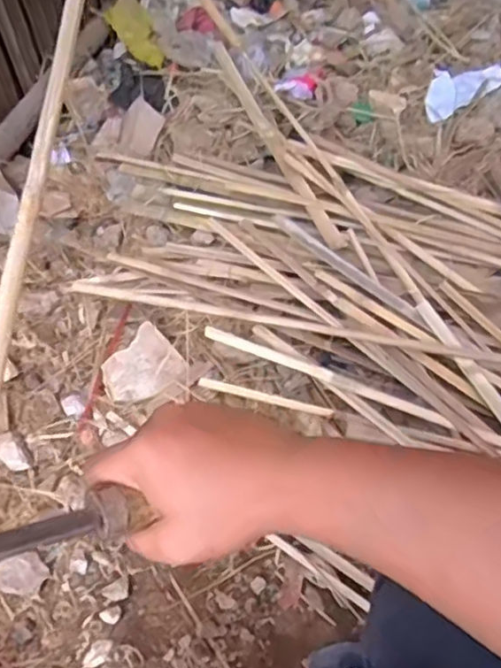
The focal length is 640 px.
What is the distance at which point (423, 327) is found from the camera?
2.800 feet

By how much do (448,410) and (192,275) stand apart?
41.3 cm

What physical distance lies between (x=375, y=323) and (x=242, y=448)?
0.565m

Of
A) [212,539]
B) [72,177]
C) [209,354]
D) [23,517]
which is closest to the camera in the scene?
[212,539]

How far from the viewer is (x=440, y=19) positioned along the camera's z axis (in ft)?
4.282

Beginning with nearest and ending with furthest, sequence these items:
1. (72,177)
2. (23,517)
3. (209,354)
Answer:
(23,517) → (209,354) → (72,177)

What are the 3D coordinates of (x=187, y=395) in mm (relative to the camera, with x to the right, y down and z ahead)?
(-85, 83, 871)

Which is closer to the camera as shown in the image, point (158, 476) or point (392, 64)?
point (158, 476)

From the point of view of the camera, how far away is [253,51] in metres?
1.184

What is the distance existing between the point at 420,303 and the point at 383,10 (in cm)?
77.4

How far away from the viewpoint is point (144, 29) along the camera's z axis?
1.249 metres

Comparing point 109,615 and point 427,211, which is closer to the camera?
point 109,615

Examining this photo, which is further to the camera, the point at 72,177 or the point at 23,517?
the point at 72,177

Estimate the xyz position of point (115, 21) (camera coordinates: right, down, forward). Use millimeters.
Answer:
(-260, -603, 1260)

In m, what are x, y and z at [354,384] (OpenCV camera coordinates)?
(0.132, 0.064, 0.808)

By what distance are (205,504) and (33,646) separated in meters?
0.500

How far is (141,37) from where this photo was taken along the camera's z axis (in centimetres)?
124.4

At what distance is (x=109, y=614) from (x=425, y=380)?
0.483 metres

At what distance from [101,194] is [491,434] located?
0.716 m

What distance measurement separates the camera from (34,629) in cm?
73.3

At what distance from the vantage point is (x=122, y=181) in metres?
1.072

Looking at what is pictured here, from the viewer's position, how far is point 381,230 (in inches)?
37.23

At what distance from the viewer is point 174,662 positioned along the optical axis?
71.8 cm
